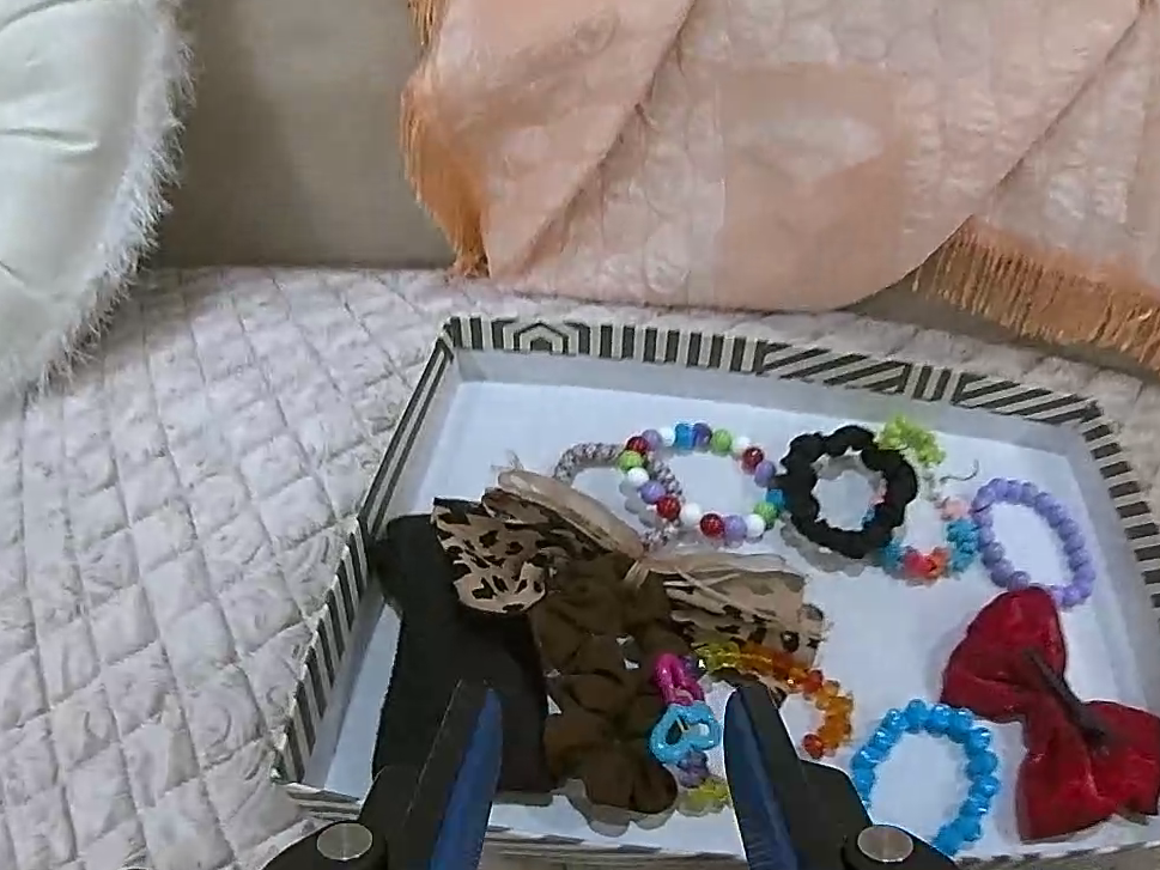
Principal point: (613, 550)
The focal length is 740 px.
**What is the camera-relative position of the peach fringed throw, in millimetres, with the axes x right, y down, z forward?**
[98, -247, 310]

